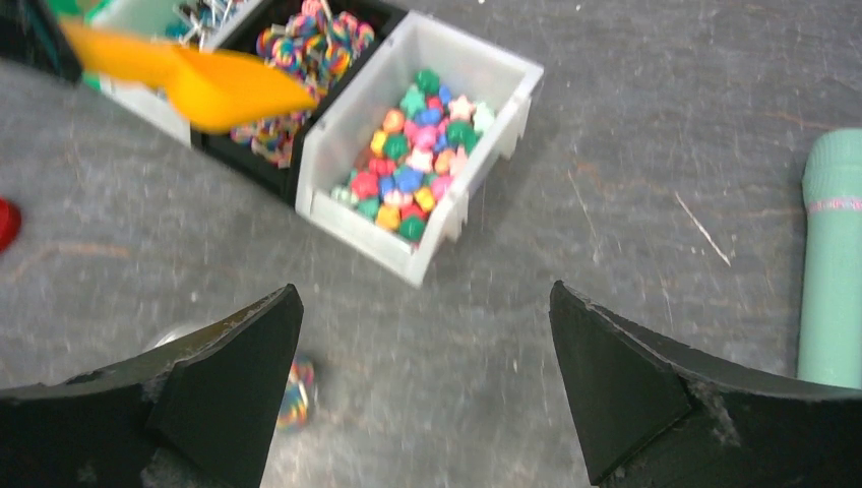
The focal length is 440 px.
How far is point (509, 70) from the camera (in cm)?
33.4
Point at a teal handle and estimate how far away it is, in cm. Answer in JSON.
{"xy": [830, 327], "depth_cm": 29.4}
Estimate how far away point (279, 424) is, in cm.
31.8
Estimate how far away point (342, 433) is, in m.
0.321
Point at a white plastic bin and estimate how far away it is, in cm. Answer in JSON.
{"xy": [483, 71], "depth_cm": 35.1}
